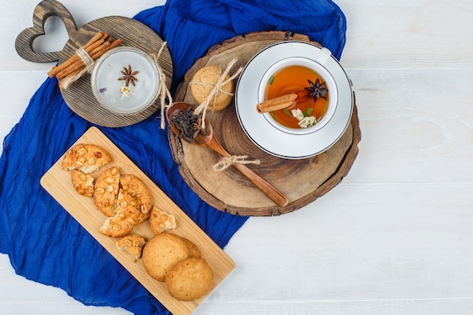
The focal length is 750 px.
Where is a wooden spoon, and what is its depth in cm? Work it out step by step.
Position in the image: (218, 148)
Edge pixels: (169, 107), (286, 204)
Apparent span = sqrt((286 - 169)^2 + (204 - 107)^2) = 152 px
Physical span ≈ 18.9 cm
Distance from the camera = focal length * physical span / apparent span = 750 * 18.9 / 152 = 93.3 cm
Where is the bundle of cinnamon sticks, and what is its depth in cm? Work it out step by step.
Position in the image: (79, 61)
Edge pixels: (57, 79), (111, 37)
Apparent span = sqrt((111 - 57)^2 + (79 - 37)^2) = 68 px
Physical span ≈ 8.8 cm
Distance from the camera = focal length * physical span / apparent span = 750 * 8.8 / 68 = 97.1 cm
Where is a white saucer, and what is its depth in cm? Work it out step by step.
Position in the image: (293, 137)
Edge pixels: (248, 62), (333, 143)
Apparent span = sqrt((333 - 248)^2 + (143 - 62)^2) = 117 px
Physical span ≈ 14.3 cm
Distance from the camera = focal length * physical span / apparent span = 750 * 14.3 / 117 = 91.7 cm
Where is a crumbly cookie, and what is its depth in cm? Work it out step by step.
Position in the image: (133, 199)
Edge pixels: (127, 175), (140, 222)
Apparent span = sqrt((140 - 127)^2 + (222 - 175)^2) = 49 px
Physical span ≈ 6.4 cm
Distance from the camera = focal length * physical span / apparent span = 750 * 6.4 / 49 = 98.0 cm
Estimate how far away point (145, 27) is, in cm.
97.9
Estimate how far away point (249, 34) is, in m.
0.947
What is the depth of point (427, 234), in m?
1.019
